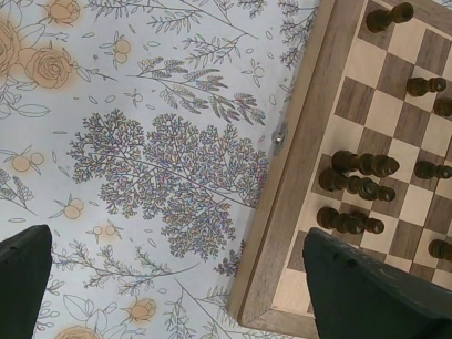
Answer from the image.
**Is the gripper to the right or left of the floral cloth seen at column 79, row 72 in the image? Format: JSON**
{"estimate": "right"}

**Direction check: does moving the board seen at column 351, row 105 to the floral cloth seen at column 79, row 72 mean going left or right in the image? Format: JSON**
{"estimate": "left"}

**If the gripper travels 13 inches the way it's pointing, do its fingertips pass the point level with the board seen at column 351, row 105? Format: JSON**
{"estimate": true}

